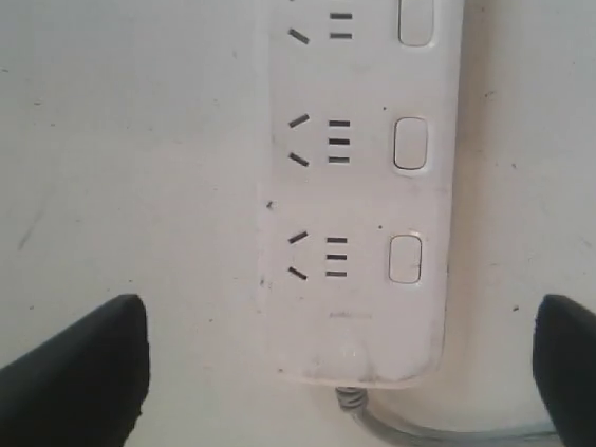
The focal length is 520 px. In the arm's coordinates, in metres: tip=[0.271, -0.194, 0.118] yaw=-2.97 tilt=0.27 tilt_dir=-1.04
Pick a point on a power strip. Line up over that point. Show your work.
Power strip: at (359, 313)
Spot straight below the gripper: (358, 263)
Error right in the image ≈ 0.000 m
Error up in the image ≈ -0.018 m
Image right, in the arm's axes = (cos(yaw), sin(yaw)) = (cos(-2.97), sin(-2.97)) = (-0.985, -0.171)
Image up, in the arm's axes = (-sin(yaw), cos(yaw)) = (0.171, -0.985)
Move = error right * image right + error up * image up = 0.000 * (-0.985, -0.171) + (-0.018) * (0.171, -0.985) = (-0.003, 0.018) m
Target = tip + move = (0.271, -0.194) + (-0.003, 0.018) = (0.268, -0.176) m
Distance to move = sqrt((-0.003)^2 + 0.018^2) = 0.018 m
Lined up before moving (within 0.02 m)? 0.018 < 0.02, so yes
